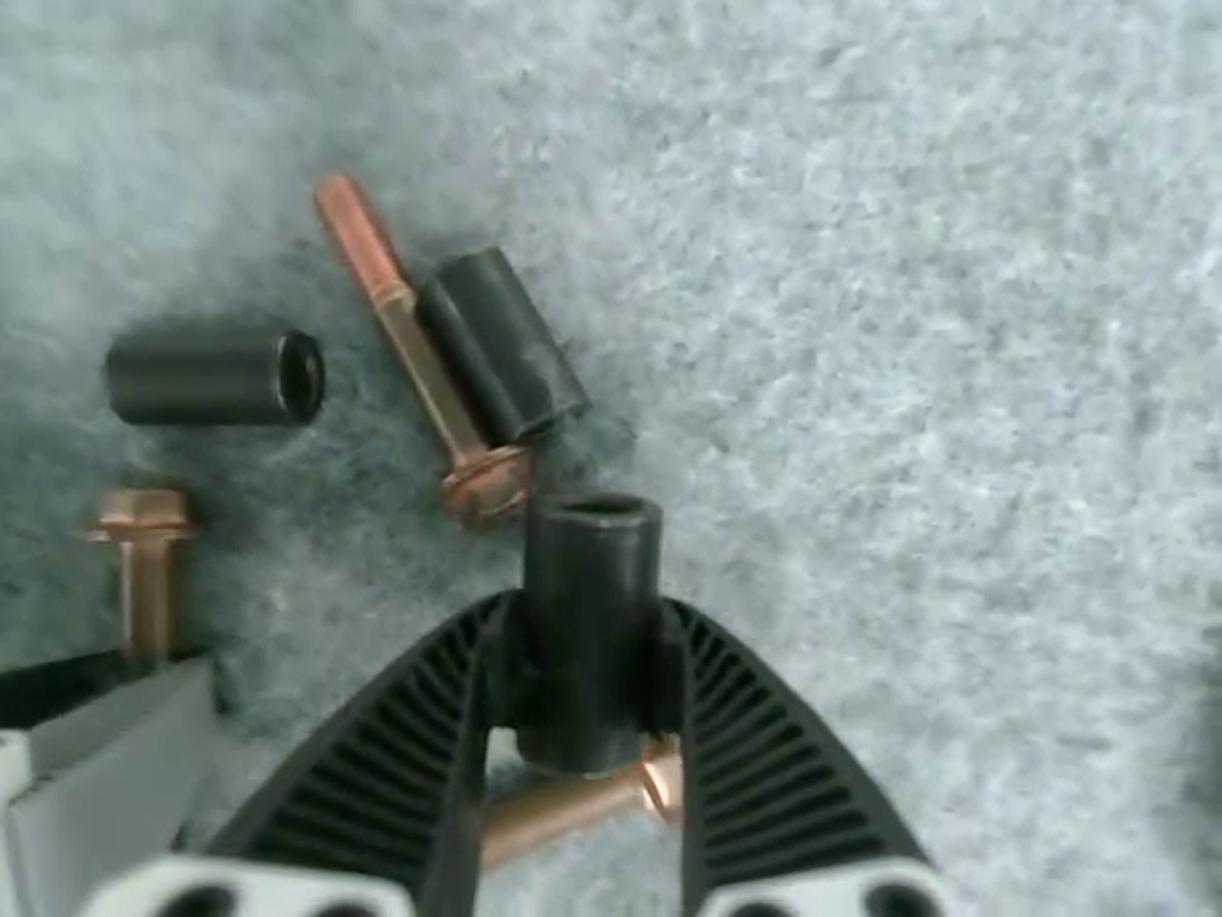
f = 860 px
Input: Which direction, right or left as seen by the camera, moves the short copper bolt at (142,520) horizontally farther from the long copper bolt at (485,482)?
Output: left
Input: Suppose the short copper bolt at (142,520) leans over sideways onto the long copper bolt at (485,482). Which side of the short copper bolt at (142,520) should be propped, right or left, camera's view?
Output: right
